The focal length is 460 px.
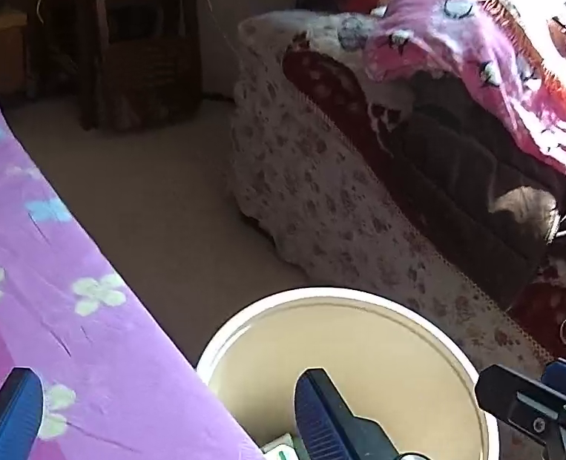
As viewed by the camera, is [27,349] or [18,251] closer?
[27,349]

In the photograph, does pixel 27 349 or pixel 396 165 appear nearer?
pixel 27 349

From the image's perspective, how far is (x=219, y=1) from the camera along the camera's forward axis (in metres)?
1.457

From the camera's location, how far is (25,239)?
0.937 feet

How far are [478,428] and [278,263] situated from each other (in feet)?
2.264

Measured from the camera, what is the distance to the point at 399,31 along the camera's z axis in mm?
577

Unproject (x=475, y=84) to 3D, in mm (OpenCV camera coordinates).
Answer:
(262, -188, 544)

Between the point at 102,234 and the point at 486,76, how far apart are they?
2.737 feet

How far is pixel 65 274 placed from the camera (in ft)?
0.878

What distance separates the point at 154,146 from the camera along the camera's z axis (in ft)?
4.406

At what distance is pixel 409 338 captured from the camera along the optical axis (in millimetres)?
428

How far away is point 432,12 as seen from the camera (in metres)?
0.578

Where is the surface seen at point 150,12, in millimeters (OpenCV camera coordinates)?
(-406, -744, 1375)

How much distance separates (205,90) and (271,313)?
136.3 cm

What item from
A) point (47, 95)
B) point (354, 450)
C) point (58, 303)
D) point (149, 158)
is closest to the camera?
point (354, 450)

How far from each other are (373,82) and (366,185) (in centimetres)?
16.3

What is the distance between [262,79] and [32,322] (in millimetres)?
718

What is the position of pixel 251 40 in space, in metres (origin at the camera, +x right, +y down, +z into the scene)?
(-0.045, -0.366, 0.832)

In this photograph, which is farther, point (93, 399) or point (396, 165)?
point (396, 165)

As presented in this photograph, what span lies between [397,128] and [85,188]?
2.692ft

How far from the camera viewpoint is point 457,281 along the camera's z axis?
62.8cm

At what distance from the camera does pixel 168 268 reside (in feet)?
3.054

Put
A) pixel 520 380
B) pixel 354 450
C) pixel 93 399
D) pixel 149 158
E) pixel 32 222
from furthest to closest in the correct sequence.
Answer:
pixel 149 158 → pixel 32 222 → pixel 93 399 → pixel 520 380 → pixel 354 450
